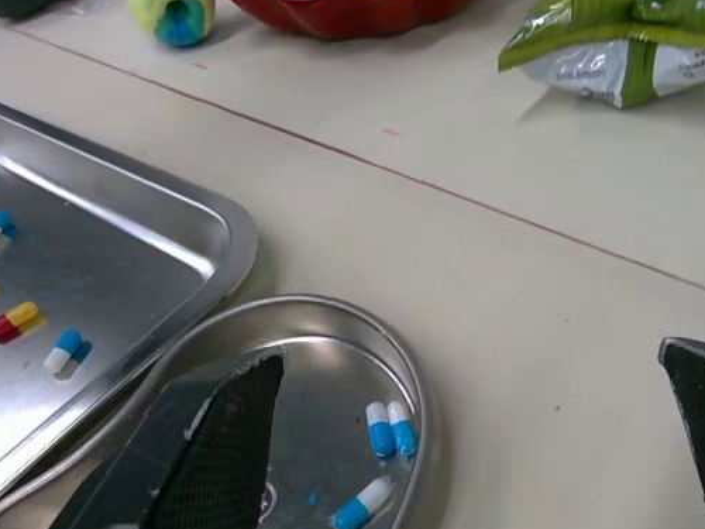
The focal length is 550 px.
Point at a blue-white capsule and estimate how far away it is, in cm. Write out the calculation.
Location: (401, 422)
Edge pixels: (396, 401), (409, 456)
Span in the image = √((409 - 396)² + (456 - 401)²) = 57 px
True span ≈ 2.1 cm
Distance from the camera = focal length · true span / span in the image = 550 · 2.1 / 57 = 20.3 cm
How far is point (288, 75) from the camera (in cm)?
38.5
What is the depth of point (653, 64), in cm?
28.8
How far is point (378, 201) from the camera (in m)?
0.283
